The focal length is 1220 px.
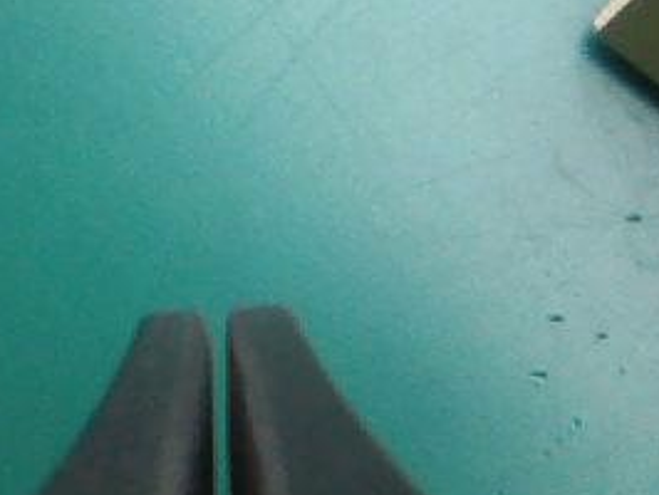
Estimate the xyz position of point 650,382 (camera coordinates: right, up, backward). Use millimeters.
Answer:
(73, -30, -302)

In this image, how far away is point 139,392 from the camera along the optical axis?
100 mm

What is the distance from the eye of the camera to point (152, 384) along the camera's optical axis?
0.330 feet

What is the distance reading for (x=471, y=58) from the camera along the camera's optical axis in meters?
0.307

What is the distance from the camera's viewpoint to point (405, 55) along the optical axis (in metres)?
0.308

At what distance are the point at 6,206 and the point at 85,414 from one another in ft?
0.185

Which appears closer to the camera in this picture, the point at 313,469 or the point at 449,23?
the point at 313,469

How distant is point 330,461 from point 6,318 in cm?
23.7

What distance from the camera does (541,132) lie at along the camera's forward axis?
12.03 inches

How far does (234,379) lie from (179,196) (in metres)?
0.211

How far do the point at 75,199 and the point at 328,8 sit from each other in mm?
82

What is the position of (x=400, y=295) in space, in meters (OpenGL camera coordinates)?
(0.017, -0.011, -0.306)

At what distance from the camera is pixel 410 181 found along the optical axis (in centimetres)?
30.7

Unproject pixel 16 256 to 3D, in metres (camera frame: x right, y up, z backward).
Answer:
(-0.080, -0.003, -0.313)

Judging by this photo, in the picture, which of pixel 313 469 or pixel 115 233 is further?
pixel 115 233

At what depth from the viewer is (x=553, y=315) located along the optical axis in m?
0.304

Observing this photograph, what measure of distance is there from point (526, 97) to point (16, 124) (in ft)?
0.428

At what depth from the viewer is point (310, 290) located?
308mm

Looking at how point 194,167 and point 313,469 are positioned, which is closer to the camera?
point 313,469

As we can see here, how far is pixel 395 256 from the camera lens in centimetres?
30.7

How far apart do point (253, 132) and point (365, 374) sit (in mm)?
65
